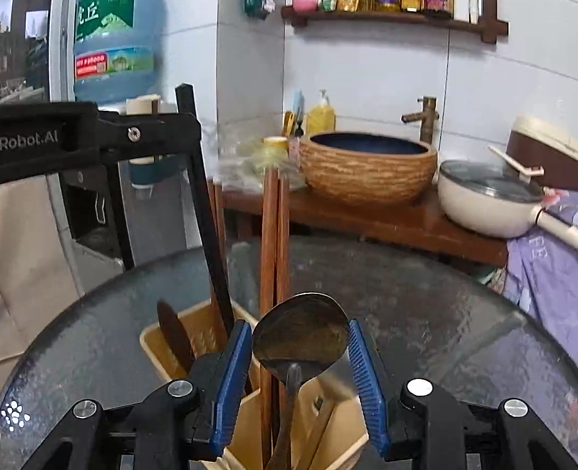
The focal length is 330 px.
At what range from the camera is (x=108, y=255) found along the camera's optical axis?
0.90 metres

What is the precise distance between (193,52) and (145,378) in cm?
84.5

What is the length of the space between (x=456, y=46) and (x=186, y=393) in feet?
3.79

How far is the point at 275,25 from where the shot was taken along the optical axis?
0.99m

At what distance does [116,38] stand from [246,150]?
1.654 feet

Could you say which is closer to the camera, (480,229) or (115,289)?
(115,289)

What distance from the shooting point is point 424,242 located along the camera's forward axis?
2.253ft

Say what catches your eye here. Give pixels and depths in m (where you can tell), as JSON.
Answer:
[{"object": "woven basin", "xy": [369, 168], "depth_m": 0.720}, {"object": "white lidded pan", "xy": [490, 197], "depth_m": 0.599}, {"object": "wooden counter", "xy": [383, 213], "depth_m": 0.772}, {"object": "round glass table", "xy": [452, 326]}, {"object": "dark utensil", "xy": [171, 336], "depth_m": 0.195}, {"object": "metal spoon", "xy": [300, 336], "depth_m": 0.133}]

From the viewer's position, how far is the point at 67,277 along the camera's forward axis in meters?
0.99

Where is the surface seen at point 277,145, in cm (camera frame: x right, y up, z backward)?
(-3.7, 27.0, -97.5)

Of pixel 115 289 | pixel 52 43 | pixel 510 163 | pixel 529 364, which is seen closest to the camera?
pixel 529 364

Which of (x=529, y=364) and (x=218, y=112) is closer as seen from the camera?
(x=529, y=364)

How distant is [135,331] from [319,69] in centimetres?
103.5

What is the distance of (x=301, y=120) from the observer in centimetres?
115.4

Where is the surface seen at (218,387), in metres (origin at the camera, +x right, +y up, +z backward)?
(-0.019, -0.041, -0.080)

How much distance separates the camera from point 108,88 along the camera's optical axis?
29.32 inches

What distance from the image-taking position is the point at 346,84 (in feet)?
3.47

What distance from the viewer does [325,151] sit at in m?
0.76
